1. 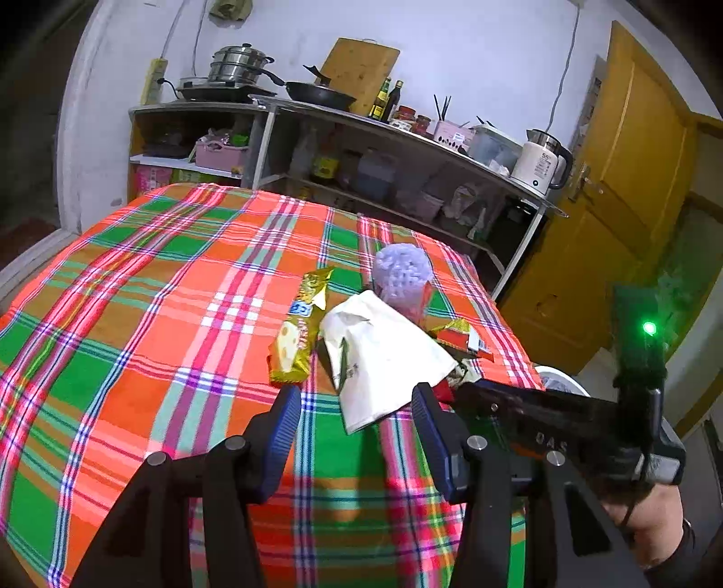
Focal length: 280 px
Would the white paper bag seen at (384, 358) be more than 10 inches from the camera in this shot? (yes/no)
no
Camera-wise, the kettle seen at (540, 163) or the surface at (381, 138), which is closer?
The closer one is the kettle seen at (540, 163).
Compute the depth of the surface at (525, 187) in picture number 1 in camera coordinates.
Its depth is about 29.4 inches.
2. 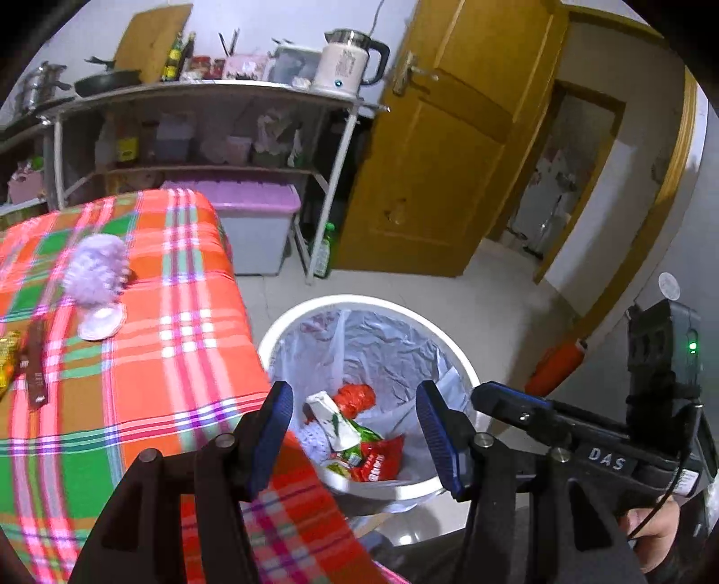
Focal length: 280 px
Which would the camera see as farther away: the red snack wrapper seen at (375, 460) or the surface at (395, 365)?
The surface at (395, 365) is deeper.
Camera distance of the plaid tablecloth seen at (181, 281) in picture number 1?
Maybe 8.5 inches.
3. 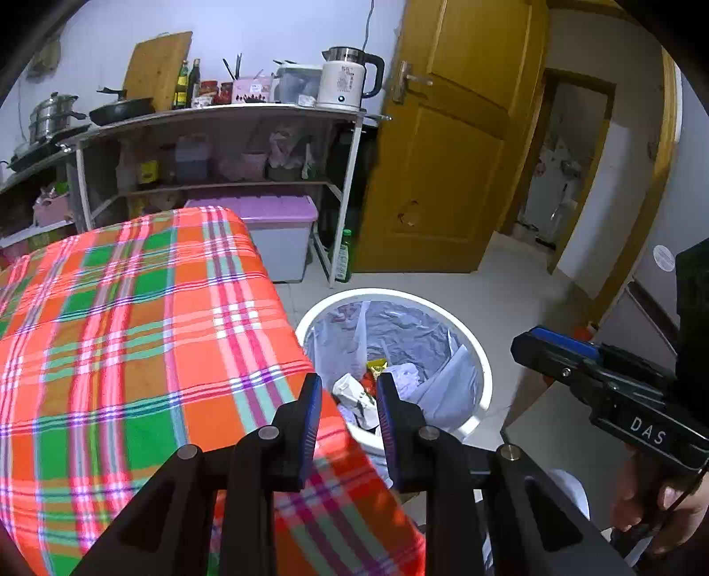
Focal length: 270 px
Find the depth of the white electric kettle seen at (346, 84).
Roughly 24.9 inches.
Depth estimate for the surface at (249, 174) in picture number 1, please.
Approximately 33.8 inches.
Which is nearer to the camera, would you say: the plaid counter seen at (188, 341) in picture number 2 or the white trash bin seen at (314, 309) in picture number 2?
The plaid counter.
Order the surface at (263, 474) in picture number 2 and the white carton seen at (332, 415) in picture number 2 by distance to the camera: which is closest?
The surface at (263, 474) in picture number 2 is nearer the lens.
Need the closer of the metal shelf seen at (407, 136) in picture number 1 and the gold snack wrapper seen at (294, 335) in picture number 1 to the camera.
Closer: the gold snack wrapper
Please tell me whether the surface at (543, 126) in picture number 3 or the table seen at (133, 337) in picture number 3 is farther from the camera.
I'd go with the surface at (543, 126) in picture number 3.
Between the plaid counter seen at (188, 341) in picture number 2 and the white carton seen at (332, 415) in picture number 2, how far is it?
Straight line: 9.2 inches.
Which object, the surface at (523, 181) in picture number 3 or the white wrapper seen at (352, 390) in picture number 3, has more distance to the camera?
The surface at (523, 181) in picture number 3 is deeper.
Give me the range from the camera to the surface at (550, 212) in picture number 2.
Around 102.2 inches.
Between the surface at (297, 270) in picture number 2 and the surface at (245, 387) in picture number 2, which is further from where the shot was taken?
The surface at (297, 270) in picture number 2, by depth.
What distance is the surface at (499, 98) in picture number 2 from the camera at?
It's roughly 31.4 inches from the lens.
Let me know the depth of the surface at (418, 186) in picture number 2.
Somewhere near 41.7 inches.
